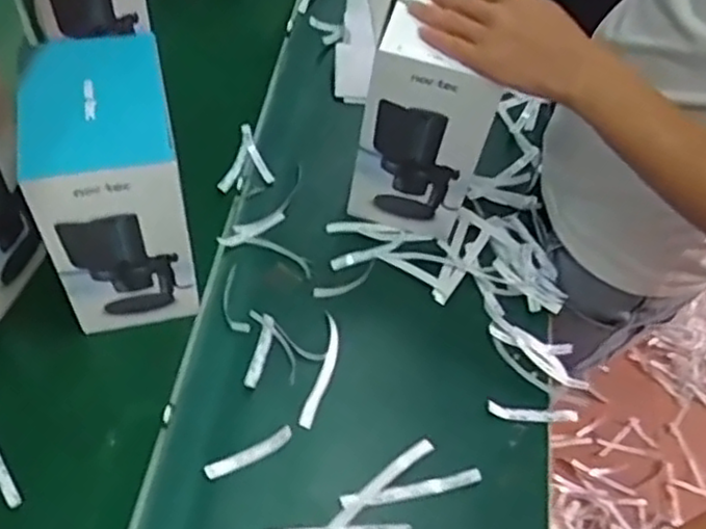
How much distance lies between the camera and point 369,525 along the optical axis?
0.63 meters

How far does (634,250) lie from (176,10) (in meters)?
0.86

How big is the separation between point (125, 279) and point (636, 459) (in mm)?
1221

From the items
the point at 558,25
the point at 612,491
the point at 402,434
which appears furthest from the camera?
the point at 612,491

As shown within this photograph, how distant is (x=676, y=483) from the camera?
148.5 cm

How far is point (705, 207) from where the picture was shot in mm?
560

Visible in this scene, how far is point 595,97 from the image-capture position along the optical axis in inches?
22.52

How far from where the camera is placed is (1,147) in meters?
0.61

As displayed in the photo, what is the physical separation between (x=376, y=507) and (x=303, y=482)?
2.64 inches

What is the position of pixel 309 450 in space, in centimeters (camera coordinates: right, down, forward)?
(-4.0, 16.7, 66.1)

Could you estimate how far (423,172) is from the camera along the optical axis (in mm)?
732

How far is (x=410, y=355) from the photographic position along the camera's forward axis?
0.73m

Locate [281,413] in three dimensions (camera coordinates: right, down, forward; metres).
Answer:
(-0.067, 0.138, 0.680)

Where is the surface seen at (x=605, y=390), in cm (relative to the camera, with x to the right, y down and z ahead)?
(53.1, 26.5, 158.1)

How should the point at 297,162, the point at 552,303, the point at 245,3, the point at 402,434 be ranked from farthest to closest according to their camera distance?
the point at 245,3, the point at 297,162, the point at 552,303, the point at 402,434

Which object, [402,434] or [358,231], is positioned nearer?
[402,434]

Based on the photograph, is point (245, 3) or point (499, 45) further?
point (245, 3)

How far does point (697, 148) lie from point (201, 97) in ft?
3.06

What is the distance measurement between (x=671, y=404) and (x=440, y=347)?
3.438ft

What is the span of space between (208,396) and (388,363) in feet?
0.58

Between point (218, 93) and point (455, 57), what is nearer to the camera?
point (455, 57)

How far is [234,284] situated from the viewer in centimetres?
74.2

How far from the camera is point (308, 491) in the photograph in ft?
2.10
